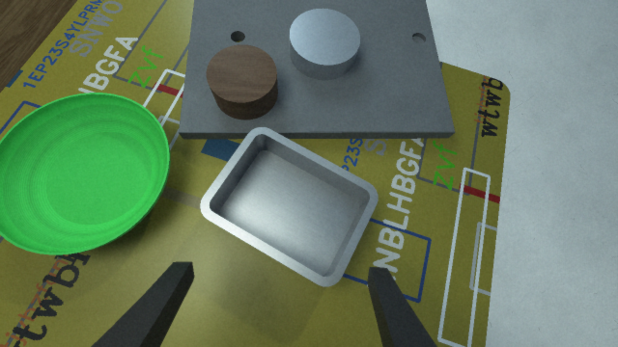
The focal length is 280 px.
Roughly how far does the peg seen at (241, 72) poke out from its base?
2 centimetres
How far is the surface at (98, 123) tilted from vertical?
57°
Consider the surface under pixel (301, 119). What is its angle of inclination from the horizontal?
0°
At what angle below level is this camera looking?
71°
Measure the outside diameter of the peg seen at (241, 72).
4 centimetres
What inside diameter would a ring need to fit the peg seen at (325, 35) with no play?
5 centimetres
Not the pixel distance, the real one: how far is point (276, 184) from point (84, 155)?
12 centimetres
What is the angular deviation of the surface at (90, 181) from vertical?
90°
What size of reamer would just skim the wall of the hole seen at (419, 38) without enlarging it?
1 centimetre
